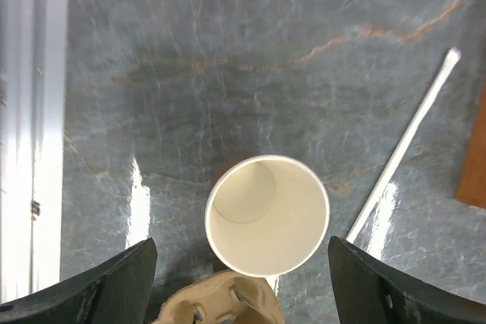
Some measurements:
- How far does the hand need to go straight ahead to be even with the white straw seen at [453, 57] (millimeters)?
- 241 millimeters
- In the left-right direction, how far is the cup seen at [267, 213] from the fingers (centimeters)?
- 2.3 centimeters right
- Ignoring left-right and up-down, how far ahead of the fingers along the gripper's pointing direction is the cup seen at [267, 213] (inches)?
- 4.5 inches
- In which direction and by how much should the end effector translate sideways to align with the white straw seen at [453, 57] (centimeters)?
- 21.1 centimeters right
